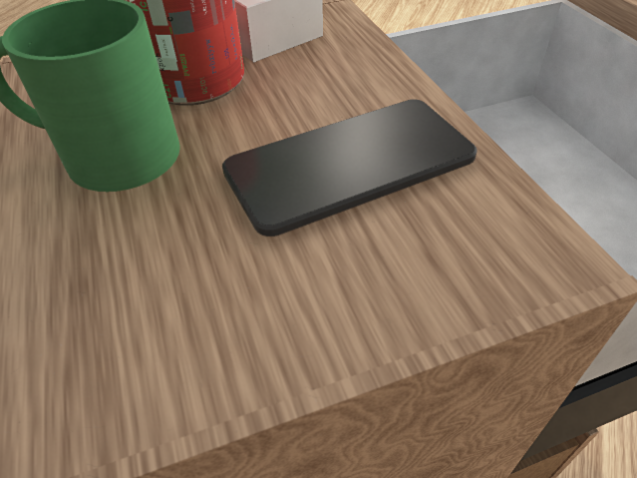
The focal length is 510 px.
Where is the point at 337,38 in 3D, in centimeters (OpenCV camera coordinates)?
(1.6, -16.5, 42.2)

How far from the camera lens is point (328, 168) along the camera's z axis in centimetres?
29.7

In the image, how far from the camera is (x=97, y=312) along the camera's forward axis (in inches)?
9.54

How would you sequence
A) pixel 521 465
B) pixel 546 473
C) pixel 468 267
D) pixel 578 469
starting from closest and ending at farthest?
pixel 468 267, pixel 521 465, pixel 546 473, pixel 578 469

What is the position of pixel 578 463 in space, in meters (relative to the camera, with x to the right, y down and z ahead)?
(0.322, 0.278, 0.634)

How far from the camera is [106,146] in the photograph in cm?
27.8

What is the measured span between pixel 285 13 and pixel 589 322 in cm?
29.9

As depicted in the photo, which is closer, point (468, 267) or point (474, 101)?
point (468, 267)

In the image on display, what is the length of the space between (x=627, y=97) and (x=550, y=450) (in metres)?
0.362

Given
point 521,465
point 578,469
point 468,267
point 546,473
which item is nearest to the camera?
point 468,267

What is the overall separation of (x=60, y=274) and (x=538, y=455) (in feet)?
1.598

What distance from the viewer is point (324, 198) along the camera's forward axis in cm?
28.0

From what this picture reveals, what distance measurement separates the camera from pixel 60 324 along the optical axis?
0.238 metres

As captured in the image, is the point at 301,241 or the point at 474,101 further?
the point at 474,101

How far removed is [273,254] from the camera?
264 mm

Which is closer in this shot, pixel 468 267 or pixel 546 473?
pixel 468 267

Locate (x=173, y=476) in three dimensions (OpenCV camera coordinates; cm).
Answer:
(-5.7, 9.4, 20.2)

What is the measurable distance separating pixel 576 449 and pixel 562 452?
2.0cm

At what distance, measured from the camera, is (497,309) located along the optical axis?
0.238 m

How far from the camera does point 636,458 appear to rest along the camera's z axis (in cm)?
63.6

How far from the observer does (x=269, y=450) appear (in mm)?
217

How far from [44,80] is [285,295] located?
0.515 ft
